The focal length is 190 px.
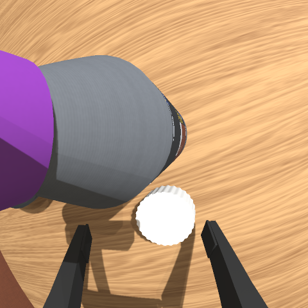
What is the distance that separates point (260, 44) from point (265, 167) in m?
0.105

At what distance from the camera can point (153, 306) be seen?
0.175 m

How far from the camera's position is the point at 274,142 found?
13.5 centimetres

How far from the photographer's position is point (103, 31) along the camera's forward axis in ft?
0.524

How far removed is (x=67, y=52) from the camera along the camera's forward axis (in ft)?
0.563

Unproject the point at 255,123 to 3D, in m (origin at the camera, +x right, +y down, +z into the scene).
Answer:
(0.083, -0.024, 0.138)

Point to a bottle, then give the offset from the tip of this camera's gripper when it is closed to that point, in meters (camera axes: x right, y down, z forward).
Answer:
(16,132), offset (-0.013, -0.058, -0.108)

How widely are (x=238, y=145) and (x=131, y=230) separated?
123 millimetres

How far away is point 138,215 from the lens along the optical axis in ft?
0.480

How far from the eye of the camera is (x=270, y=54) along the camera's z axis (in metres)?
0.127

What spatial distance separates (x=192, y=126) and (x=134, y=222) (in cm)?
10.1

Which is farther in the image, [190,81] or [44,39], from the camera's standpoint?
[44,39]

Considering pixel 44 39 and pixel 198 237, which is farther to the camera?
pixel 44 39

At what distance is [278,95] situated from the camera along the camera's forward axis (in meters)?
0.130

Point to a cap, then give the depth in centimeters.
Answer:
[166,216], 14.1 centimeters

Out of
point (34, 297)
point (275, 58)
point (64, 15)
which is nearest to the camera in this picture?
point (275, 58)

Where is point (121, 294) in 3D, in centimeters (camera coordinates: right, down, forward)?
(-3.5, 17.0, 18.4)

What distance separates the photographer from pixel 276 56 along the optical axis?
0.126 meters

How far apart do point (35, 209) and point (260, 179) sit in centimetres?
25.1
